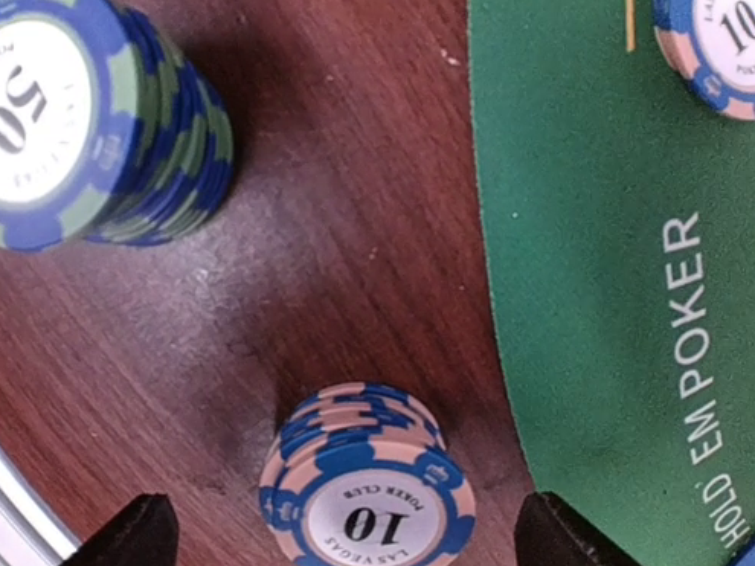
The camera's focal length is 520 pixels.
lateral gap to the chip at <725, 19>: Right: 3.1 inches
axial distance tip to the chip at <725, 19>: 1.2 inches
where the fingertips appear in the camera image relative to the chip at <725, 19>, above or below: Below
